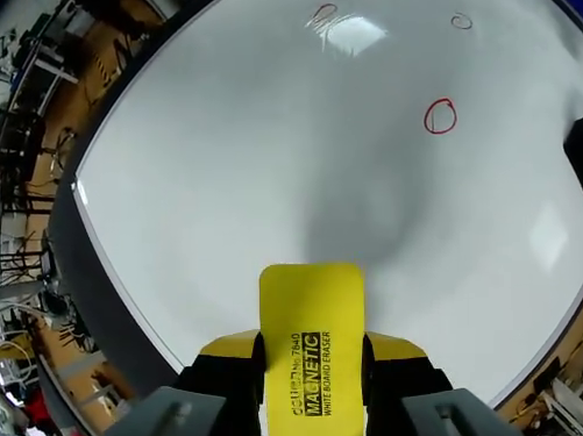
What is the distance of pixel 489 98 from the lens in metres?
0.150

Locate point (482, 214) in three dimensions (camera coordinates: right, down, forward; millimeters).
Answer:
(151, -5, 152)

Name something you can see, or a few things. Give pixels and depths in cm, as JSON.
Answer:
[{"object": "eraser", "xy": [310, 316], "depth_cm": 9.3}]

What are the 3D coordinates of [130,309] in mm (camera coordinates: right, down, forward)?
(-189, 102, 225)

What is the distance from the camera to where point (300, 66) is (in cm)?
18.9

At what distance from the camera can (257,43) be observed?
0.200m

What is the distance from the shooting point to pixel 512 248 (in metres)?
0.144

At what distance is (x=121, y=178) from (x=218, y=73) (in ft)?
0.517

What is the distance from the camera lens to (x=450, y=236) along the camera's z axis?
159mm

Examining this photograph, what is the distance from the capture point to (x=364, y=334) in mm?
91

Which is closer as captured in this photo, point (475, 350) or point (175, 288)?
point (475, 350)

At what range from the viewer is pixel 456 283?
0.511 ft

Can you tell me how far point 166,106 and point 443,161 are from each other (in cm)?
27.1

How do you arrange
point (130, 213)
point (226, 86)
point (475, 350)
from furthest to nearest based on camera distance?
point (130, 213)
point (226, 86)
point (475, 350)

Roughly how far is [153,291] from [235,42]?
0.889 ft

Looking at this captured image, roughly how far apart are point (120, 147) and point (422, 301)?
1.160ft

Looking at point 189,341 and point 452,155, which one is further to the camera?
point 189,341

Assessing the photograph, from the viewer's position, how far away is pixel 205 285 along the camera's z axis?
0.661ft
